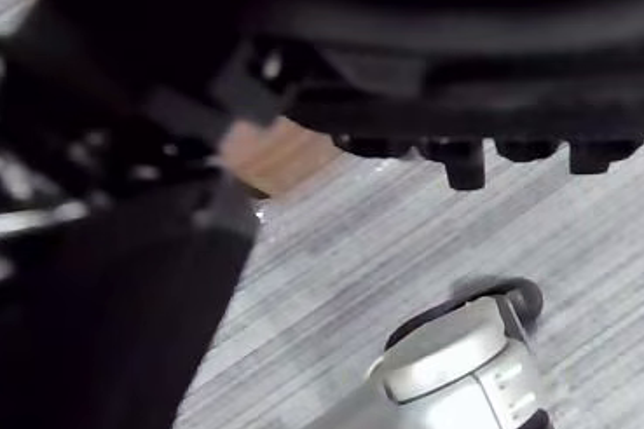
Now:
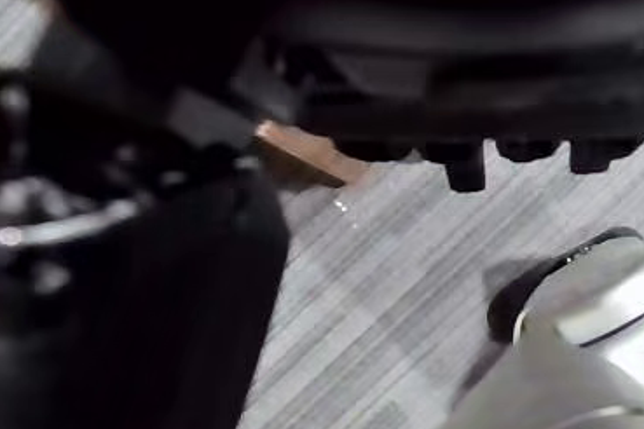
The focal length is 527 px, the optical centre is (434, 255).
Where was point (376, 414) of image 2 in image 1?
[261, 427]
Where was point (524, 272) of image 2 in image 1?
[425, 310]
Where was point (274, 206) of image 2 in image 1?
on the gripper
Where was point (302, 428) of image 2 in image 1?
out of view
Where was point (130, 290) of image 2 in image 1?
on the gripper
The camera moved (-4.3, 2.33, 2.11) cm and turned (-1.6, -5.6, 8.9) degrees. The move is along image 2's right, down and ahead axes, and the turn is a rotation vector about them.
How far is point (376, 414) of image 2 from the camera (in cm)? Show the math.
In image 1: (261, 427)
Lens distortion: small
With the camera's turn undone = (261, 427) rotated by (1.6, 5.6, -8.9) degrees = (344, 427)
Parallax in x = 344 − 376 = -32 px
Pixels from centre = 344 − 434 = -90 px
Depth = (focal length × move right − pixels from centre × move ahead) / parallax = (527 × (-4.3) − (-90) × 2.11) / (-32) = (-2266.1 − (-189.9)) / (-32) = -2076.2 / (-32) = 64.9 cm
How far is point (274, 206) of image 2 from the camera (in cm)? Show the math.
In image 1: it moves with the camera, so can't triangulate
Depth ≈ 6.1 cm
